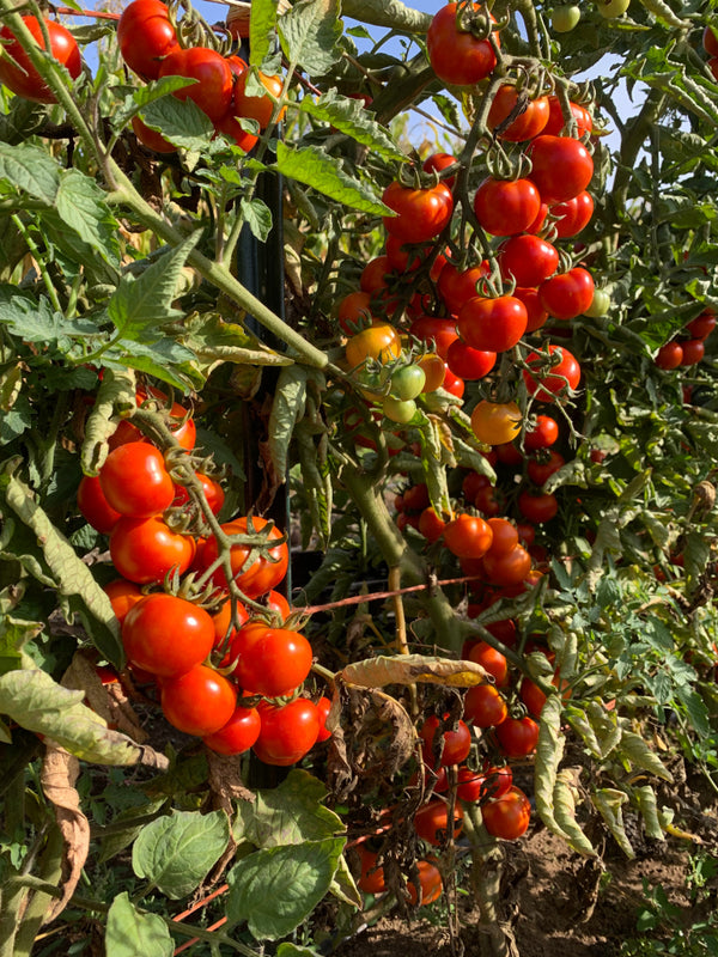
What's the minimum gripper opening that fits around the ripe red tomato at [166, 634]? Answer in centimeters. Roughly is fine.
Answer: Maybe 4 centimetres.
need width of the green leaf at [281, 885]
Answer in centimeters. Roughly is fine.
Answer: About 4 centimetres, judging by the image.
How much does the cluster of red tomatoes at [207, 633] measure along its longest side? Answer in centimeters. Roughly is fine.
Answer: 17 centimetres end to end.
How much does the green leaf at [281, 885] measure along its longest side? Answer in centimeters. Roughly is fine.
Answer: Somewhere around 6 centimetres.
